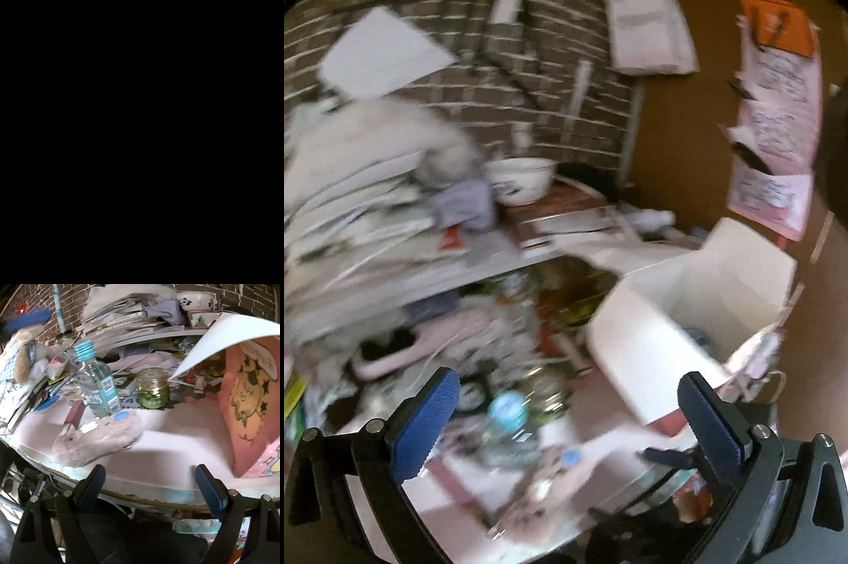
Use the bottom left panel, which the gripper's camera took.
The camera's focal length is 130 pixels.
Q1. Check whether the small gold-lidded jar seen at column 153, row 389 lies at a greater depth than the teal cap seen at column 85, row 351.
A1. Yes

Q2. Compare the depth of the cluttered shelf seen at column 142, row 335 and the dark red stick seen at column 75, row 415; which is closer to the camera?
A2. Of the cluttered shelf seen at column 142, row 335 and the dark red stick seen at column 75, row 415, the one in front from the camera's view is the dark red stick.

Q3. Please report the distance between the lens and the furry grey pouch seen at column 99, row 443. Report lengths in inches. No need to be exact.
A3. The camera sees the furry grey pouch seen at column 99, row 443 at a depth of 5 inches.

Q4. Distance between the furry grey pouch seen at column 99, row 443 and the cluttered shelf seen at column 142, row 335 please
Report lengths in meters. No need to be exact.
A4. A string stretched from the furry grey pouch seen at column 99, row 443 to the cluttered shelf seen at column 142, row 335 would measure 0.28 meters.

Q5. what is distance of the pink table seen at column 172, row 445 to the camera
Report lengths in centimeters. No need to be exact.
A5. In this image, the depth of the pink table seen at column 172, row 445 is roughly 14 centimeters.

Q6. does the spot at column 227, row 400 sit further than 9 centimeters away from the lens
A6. Yes

